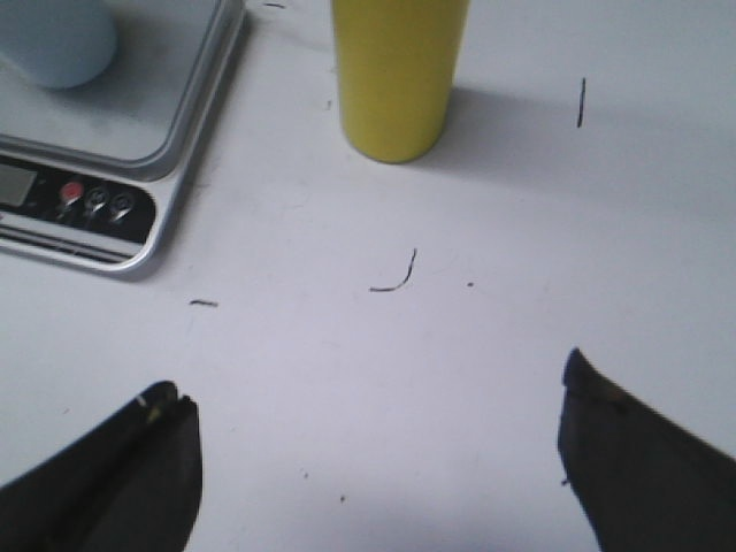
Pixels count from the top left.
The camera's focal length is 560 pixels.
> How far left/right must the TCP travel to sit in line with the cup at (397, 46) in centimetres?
With respect to the gripper tips, the lateral displacement of the cup at (397, 46) is 1.0 cm to the right.
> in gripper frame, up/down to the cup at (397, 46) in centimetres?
Seen from the wrist camera, the cup at (397, 46) sits off the gripper axis vertically, at 7.2 cm up.
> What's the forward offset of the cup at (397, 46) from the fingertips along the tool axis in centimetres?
Measured along the approach axis, the fingertips are short of the cup at (397, 46) by 17.3 cm.
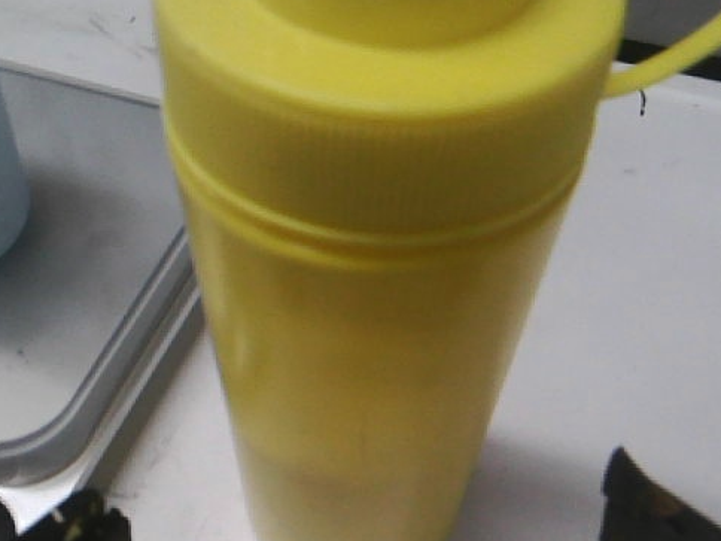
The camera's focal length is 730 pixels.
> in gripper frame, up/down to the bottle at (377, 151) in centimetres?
Seen from the wrist camera, the bottle at (377, 151) sits off the gripper axis vertically, at 6.1 cm up.
